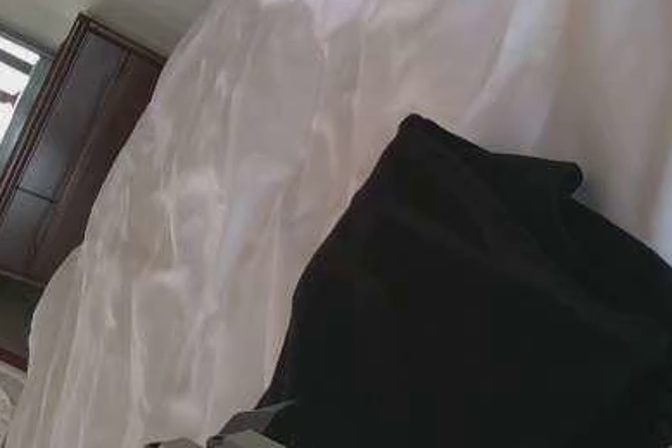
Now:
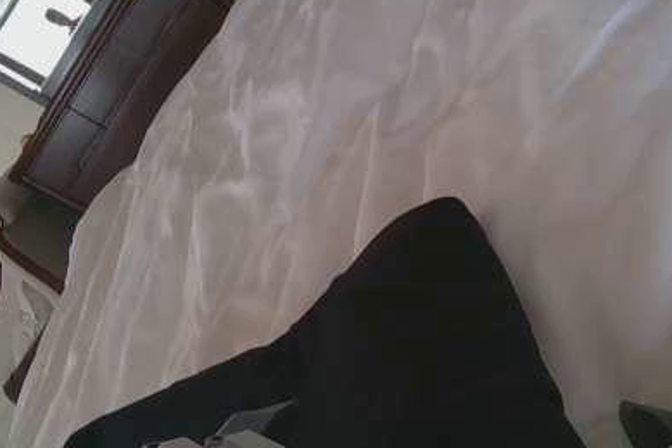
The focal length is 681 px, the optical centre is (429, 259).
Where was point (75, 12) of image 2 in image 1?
[14, 88]
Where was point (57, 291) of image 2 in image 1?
[26, 377]
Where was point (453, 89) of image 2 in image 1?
[343, 177]
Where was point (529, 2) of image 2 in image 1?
[399, 89]
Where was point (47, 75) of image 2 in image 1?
out of view
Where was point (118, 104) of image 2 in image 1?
[67, 177]
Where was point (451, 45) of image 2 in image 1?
[340, 130]
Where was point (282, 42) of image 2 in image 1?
[201, 119]
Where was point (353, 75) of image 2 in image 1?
[261, 157]
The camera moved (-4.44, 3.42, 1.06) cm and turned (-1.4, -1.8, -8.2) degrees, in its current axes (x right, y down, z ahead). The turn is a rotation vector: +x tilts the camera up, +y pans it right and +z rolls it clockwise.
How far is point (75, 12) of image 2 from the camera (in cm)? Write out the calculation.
Match in image 1: (14, 88)
Lens distortion: small
Without the rotation = (14, 88) rotated by (1.4, 1.8, 8.2) degrees = (69, 18)
Shift in x = 69 - 75 = -6 px, too small to triangulate
Depth by eye ≈ 305.8 cm
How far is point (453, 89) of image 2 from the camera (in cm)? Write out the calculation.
Match in image 1: (343, 177)
Lens distortion: small
Without the rotation = (343, 177) rotated by (1.4, 1.8, 8.2) degrees = (378, 150)
Shift in x = 378 - 453 = -75 px
Pixels from centre = 378 - 429 = -51 px
Depth = (focal length * move right - pixels from centre * move ahead) / shift = (681 * (-4.44) - (-51) * 1.06) / (-75) = (-3023.64 - (-54.06)) / (-75) = -2969.58 / (-75) = 39.6 cm
